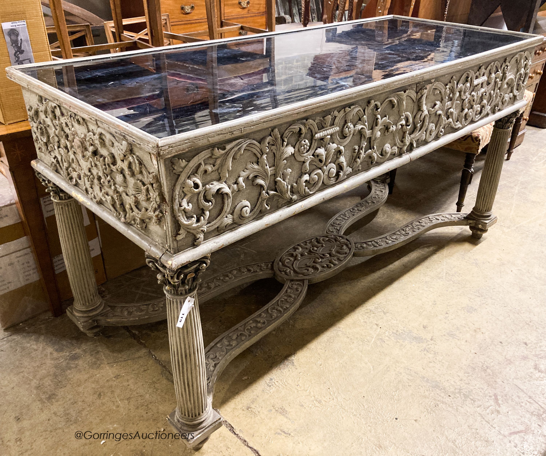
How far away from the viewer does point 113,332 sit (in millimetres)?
2121

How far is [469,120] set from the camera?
86.4 inches

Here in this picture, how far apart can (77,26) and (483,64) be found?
2.85m

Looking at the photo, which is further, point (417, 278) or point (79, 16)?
point (79, 16)

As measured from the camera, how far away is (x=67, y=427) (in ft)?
5.49

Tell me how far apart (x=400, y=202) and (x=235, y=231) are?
2.21 m

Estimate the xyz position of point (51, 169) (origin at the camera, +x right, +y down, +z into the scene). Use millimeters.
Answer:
(-788, -207, 1681)

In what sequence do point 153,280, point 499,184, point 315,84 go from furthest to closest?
point 499,184
point 153,280
point 315,84

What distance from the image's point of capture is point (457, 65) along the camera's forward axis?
1.88m

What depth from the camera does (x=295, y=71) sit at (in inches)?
69.5

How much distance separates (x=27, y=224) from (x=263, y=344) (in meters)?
1.12

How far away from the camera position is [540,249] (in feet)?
9.10

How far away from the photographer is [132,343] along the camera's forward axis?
206cm

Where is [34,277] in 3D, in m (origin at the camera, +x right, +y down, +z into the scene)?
(-1.06, 0.22, 2.10)

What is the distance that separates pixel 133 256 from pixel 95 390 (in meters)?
0.81

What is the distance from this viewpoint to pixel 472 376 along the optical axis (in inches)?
76.2

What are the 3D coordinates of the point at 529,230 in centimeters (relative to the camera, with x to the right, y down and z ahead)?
(160, 2, 295)

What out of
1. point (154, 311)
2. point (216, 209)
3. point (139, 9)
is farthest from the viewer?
point (139, 9)

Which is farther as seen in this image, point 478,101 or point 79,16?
point 79,16

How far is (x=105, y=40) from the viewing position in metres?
4.75

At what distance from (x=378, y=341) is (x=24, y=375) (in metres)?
1.48

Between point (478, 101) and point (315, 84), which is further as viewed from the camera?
point (478, 101)

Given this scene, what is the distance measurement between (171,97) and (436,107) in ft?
3.59
